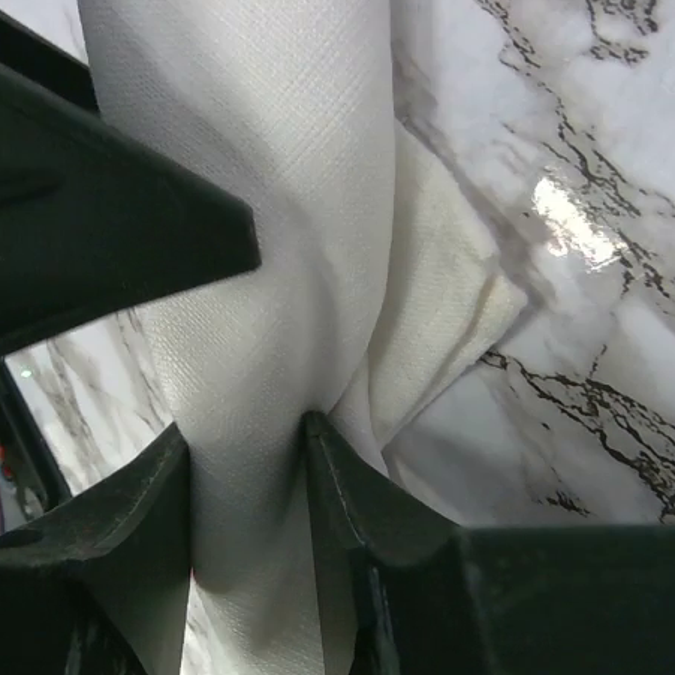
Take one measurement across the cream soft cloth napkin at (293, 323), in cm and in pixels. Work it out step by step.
Actual span ≈ 7.3 cm
Edges: (153, 352), (507, 280)
Span in pixels = √((507 − 153)² + (352 − 280)²) = 361 px
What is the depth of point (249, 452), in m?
0.127
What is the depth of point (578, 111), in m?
0.095
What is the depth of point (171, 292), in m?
0.102
